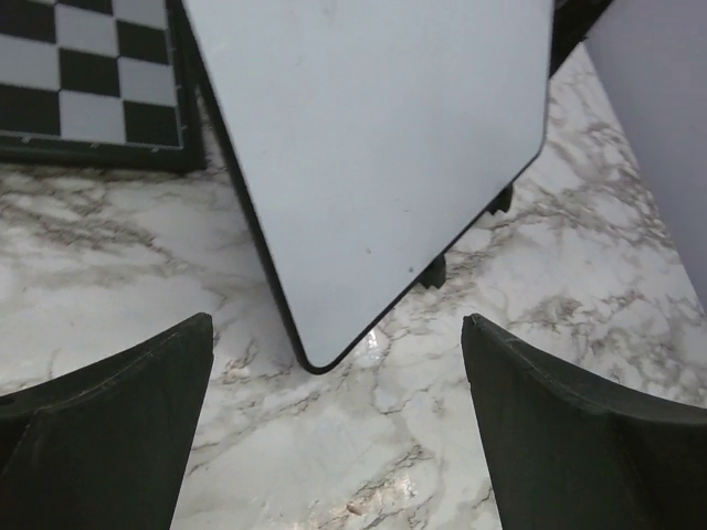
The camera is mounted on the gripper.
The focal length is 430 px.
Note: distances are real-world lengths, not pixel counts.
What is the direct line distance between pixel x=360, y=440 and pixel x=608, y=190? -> Around 0.539 meters, point to point.
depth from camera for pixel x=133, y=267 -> Looks like 0.280 meters.
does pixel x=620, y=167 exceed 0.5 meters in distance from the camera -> yes
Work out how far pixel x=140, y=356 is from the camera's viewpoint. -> The depth is 0.102 meters.
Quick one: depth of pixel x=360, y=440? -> Roughly 0.314 meters from the viewpoint.
